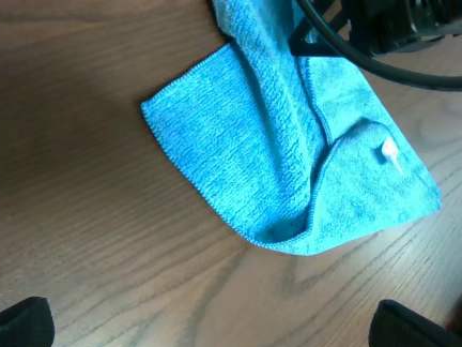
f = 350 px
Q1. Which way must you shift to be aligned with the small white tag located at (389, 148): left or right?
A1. right

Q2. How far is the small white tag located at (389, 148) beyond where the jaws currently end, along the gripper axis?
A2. 22.0 cm

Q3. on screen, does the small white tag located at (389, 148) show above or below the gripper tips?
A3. above

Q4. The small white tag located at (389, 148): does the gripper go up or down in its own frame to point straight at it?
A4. down

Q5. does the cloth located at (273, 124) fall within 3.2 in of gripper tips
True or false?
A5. false

